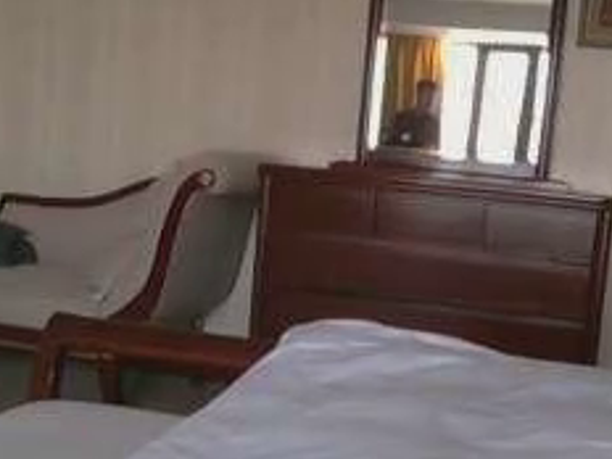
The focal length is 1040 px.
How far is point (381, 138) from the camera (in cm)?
367.2
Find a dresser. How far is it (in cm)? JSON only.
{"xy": [478, 259], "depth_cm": 324.0}
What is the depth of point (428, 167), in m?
3.650
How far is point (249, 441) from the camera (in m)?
1.183
